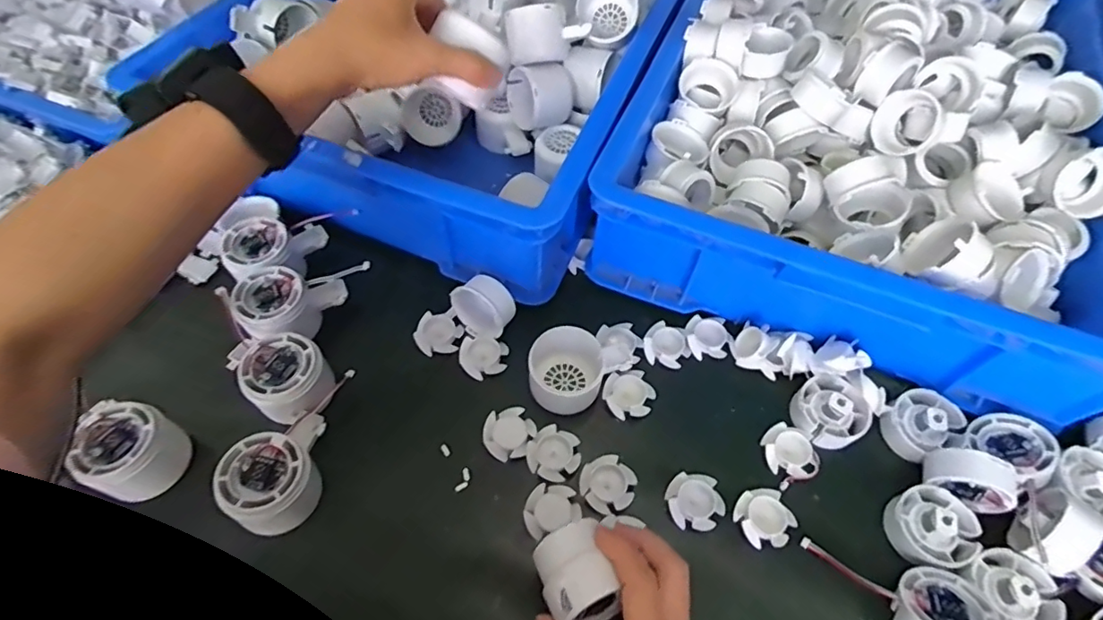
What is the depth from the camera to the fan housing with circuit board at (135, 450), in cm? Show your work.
Edge pixels: (75, 428), (188, 468)
Real span across the view ≈ 8.5 cm
Apparent span = √((188 - 75)² + (468 - 428)²) = 120 px
Focal length ≈ 550 px
Distance = focal length × real span / apparent span = 550 × 8.5 / 120 = 39.0 cm
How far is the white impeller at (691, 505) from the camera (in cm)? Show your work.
Edge pixels: (666, 502), (724, 502)
Real span across the view ≈ 4.3 cm
Apparent span = 724 - 666 = 58 px
Distance = focal length × real span / apparent span = 550 × 4.3 / 58 = 40.8 cm
